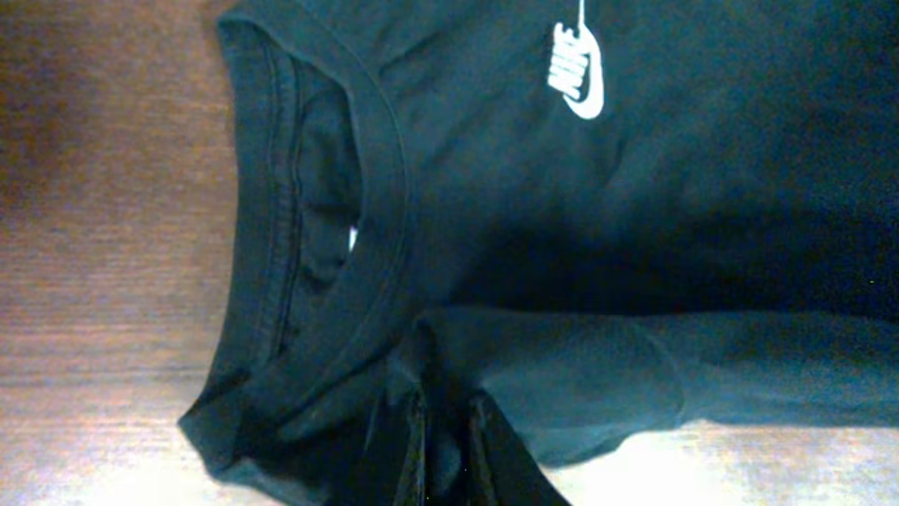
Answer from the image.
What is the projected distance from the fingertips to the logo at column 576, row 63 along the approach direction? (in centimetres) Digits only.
13.3
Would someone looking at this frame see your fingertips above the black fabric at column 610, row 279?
no
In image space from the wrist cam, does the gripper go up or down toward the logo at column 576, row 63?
up
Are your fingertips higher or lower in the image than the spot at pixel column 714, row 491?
higher
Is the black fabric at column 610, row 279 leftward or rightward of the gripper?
right
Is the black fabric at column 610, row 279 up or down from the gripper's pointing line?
down
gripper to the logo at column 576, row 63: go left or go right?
right
